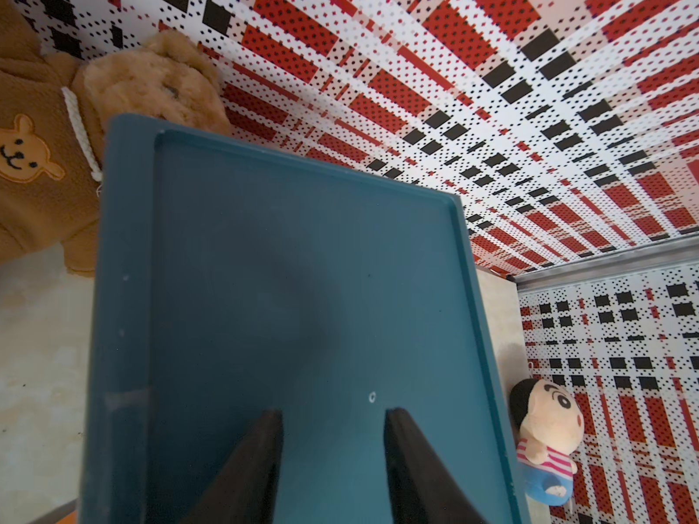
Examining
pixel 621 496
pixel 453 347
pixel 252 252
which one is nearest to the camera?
pixel 252 252

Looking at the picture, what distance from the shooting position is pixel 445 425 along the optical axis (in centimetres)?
14.1

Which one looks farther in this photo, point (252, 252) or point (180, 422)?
point (252, 252)

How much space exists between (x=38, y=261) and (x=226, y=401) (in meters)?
0.254

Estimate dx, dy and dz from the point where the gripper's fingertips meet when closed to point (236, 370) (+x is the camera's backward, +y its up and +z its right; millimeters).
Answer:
(0, 15, -31)

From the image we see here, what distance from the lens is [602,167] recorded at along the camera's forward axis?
0.388 meters

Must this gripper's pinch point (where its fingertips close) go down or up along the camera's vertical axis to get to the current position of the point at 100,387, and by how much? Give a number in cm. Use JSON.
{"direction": "up", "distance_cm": 1.9}

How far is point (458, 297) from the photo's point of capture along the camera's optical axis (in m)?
0.171

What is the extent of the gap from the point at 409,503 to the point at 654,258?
0.706 metres

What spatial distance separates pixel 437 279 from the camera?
0.165m

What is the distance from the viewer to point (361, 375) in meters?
0.124

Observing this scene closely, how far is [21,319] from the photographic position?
0.208 m

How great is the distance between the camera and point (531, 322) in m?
0.708

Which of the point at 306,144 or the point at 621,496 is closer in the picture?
the point at 306,144

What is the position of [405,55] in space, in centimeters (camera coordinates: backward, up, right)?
(-26.1, 17.1, 4.8)

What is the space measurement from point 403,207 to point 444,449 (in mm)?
112

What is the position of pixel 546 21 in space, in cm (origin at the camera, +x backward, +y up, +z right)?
(-23.4, 17.3, 15.0)

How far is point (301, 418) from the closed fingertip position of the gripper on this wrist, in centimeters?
1.4

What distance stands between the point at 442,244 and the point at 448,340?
5.1cm

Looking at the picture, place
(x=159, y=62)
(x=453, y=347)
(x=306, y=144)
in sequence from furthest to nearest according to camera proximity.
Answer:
(x=306, y=144), (x=159, y=62), (x=453, y=347)

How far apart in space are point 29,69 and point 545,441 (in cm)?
71.8

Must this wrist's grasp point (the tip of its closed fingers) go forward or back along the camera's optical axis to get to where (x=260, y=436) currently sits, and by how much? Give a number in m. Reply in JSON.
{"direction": "back", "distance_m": 0.017}

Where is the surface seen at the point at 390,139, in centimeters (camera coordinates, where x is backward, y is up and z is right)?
(-35.9, 14.0, 4.8)

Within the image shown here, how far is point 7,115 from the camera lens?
0.536 ft

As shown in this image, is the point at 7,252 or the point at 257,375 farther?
the point at 7,252

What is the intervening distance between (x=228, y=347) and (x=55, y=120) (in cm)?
21.0

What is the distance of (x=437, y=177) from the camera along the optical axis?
42.3 centimetres
